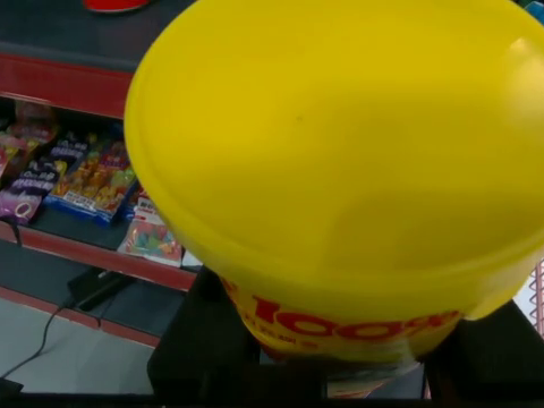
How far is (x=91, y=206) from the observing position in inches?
29.56

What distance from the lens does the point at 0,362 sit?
45.73 inches

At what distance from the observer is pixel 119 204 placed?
75.2cm

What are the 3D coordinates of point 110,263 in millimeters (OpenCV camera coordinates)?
(-309, 115, 742)

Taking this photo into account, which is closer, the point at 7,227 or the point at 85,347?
the point at 7,227

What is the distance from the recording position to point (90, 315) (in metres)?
1.106

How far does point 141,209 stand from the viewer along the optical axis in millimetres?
732

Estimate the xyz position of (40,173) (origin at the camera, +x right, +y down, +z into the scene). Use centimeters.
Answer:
(-49.7, -6.5, 84.1)

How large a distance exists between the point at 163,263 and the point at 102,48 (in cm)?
42.8

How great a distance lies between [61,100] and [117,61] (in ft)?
0.235

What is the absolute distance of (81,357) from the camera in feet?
3.705

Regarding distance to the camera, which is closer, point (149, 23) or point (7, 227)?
point (149, 23)

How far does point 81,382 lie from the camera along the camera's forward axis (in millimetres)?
1097

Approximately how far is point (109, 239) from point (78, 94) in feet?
1.451

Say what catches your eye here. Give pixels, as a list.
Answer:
- lidded can (339,323)

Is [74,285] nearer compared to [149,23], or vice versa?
[149,23]

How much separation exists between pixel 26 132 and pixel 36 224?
28.1 centimetres

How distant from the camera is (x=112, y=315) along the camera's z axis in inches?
43.48
